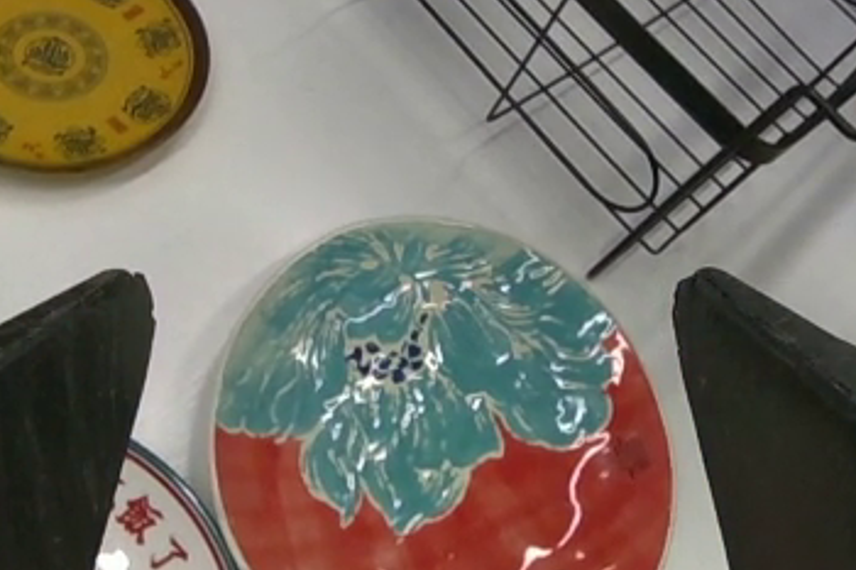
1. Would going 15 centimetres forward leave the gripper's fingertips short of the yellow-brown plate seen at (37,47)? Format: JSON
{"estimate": true}
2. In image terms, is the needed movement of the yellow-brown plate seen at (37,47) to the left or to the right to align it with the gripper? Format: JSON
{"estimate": "right"}
